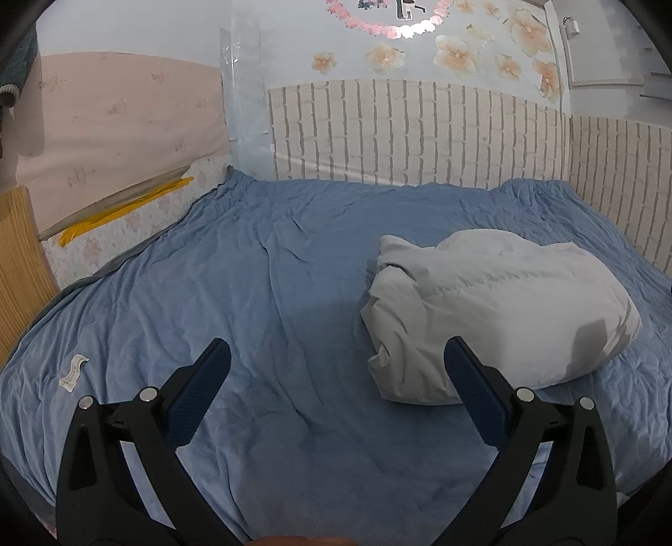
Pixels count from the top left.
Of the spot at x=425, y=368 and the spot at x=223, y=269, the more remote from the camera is the spot at x=223, y=269.
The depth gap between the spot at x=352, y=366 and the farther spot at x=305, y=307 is 5 in.
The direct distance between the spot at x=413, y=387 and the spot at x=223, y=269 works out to 21 in.
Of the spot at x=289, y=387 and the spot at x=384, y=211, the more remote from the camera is the spot at x=384, y=211.
